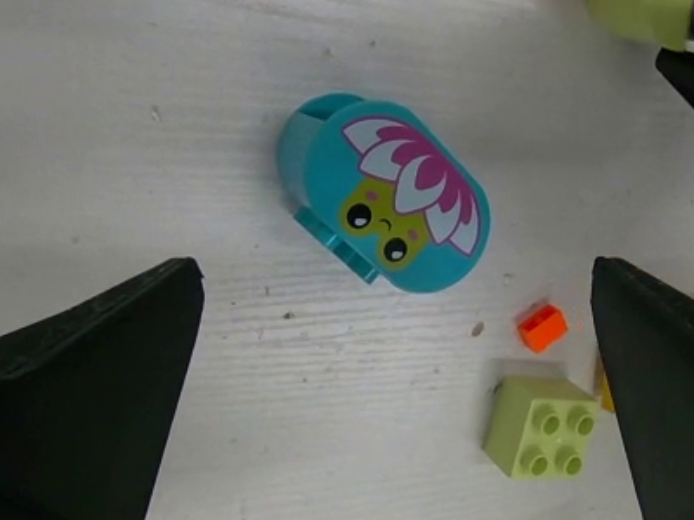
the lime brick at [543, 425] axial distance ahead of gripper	7 millimeters
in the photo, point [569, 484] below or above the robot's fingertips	below
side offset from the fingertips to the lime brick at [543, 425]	right by 50 millimeters
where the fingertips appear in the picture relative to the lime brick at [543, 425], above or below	above
